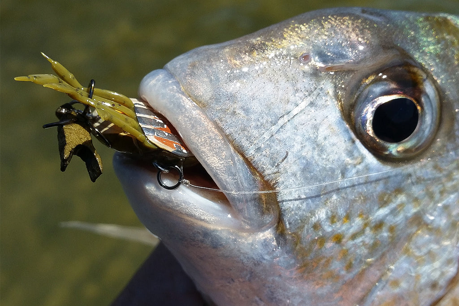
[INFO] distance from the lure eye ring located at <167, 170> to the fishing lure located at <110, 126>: 17mm
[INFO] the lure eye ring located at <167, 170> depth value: 153mm
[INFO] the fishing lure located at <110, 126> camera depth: 151mm
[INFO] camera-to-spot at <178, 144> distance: 153mm
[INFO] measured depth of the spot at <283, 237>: 153mm
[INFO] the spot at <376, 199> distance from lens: 156mm
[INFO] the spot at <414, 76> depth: 157mm
